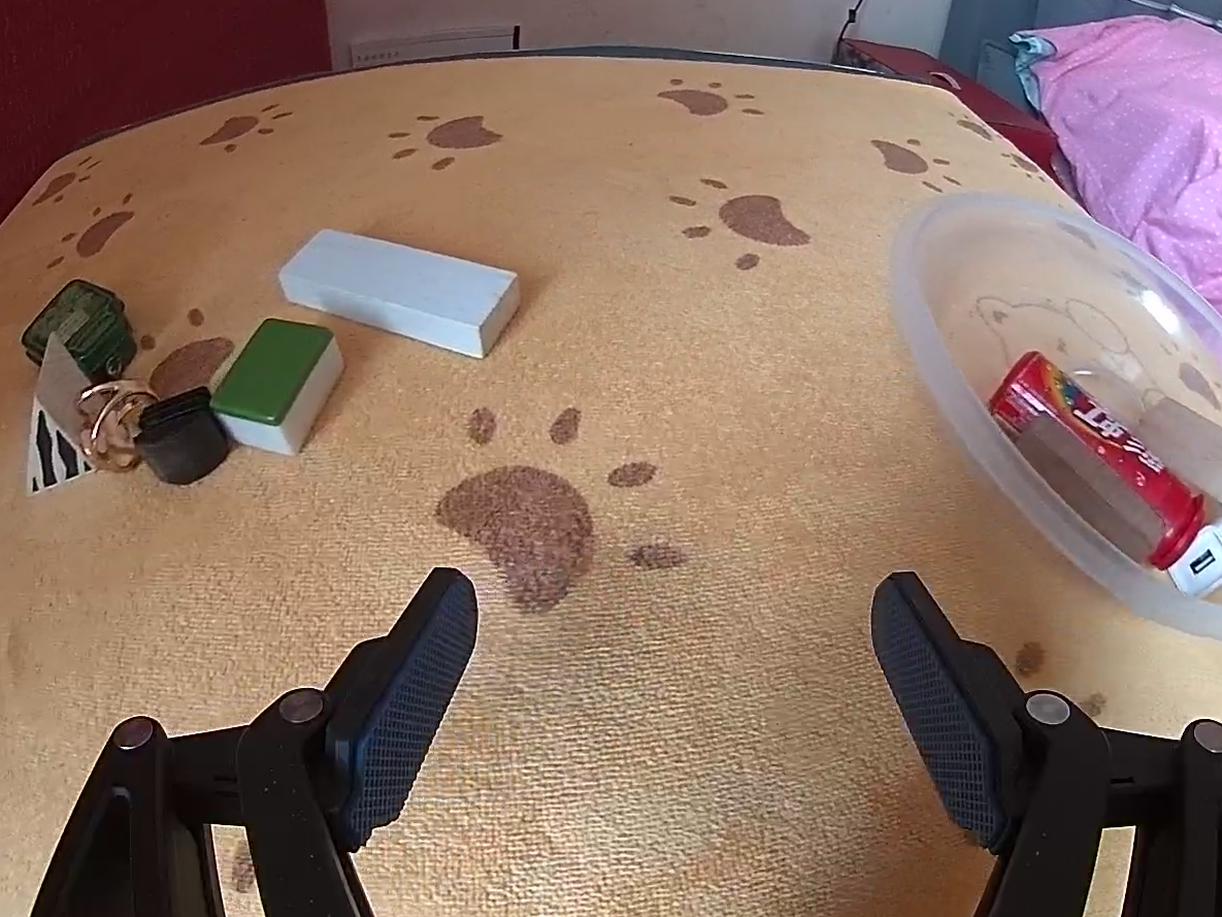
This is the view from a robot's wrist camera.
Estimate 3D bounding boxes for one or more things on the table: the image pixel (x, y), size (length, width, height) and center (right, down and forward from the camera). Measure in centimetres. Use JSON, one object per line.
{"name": "black plastic cap", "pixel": [180, 438], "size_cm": [3.0, 2.1, 1.9], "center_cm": [-13.5, -0.3, 16.9]}
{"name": "green and white block", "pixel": [271, 398], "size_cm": [3.9, 3.1, 1.9], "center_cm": [-10.6, -2.0, 18.3]}

